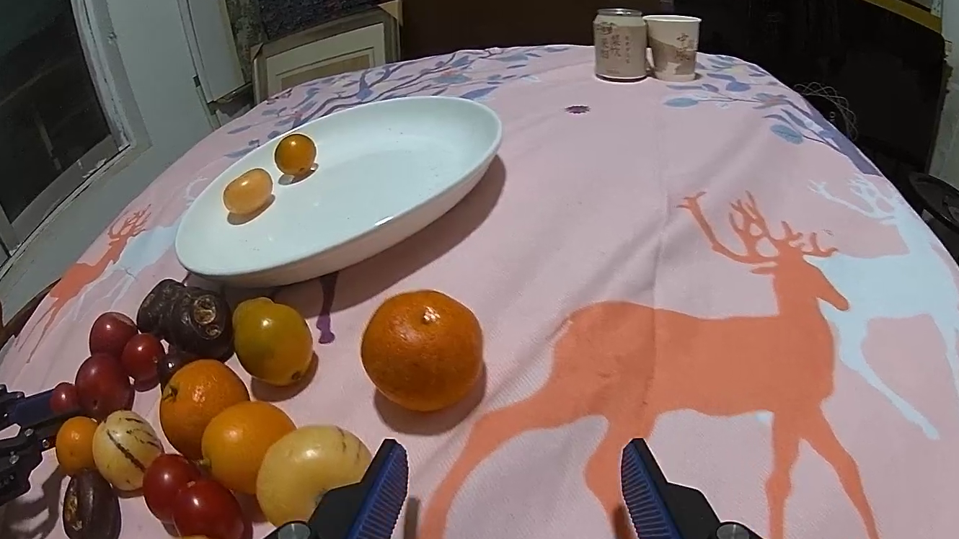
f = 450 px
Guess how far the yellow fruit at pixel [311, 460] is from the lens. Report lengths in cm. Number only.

12.5

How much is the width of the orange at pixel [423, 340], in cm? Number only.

4.6

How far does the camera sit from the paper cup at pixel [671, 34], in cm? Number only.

41.9

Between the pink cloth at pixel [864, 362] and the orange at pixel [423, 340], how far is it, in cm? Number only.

19.6

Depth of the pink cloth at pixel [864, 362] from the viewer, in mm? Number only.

161

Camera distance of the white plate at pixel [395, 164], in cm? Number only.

32.8

